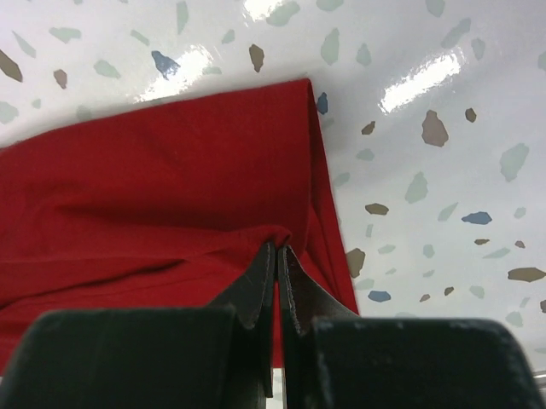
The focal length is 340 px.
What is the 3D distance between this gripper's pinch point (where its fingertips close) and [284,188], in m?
0.06

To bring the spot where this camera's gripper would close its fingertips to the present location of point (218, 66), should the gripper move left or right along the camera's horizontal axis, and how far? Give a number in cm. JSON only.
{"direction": "left", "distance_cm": 3.1}

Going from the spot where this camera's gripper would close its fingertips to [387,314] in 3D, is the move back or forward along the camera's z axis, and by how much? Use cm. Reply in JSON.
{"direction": "back", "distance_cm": 11.6}

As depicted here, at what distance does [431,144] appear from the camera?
17.7 cm

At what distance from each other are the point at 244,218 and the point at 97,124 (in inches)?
4.19

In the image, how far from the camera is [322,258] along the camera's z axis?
22.7 cm

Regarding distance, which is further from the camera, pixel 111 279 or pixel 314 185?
pixel 111 279

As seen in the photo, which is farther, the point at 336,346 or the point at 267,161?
the point at 267,161

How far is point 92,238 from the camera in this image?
235 mm

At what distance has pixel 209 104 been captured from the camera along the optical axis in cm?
18.5

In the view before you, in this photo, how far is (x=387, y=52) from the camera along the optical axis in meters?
0.16

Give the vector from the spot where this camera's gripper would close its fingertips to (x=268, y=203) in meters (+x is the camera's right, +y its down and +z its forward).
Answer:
(-0.006, -0.022, 0.060)

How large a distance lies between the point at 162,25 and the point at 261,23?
0.05m

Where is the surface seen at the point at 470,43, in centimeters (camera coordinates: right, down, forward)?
(8.6, -7.5, 14.9)

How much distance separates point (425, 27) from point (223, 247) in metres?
0.17

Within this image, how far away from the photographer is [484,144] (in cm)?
17.2

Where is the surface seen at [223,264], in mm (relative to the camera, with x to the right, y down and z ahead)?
(-41, 40, 245)

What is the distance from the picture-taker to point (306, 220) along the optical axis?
0.692ft

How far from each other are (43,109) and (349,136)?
0.19 meters

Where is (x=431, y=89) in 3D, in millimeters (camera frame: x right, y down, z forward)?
(74, -59, 163)

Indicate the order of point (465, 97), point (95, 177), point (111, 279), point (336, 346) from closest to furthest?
point (336, 346) → point (465, 97) → point (95, 177) → point (111, 279)

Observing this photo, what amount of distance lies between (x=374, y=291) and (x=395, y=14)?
0.18 metres

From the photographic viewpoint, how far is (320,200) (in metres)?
0.21

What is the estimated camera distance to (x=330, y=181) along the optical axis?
201 mm

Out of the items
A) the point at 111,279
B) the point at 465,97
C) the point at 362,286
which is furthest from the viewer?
the point at 111,279

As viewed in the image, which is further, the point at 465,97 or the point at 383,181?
the point at 383,181

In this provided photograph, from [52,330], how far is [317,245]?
0.643ft
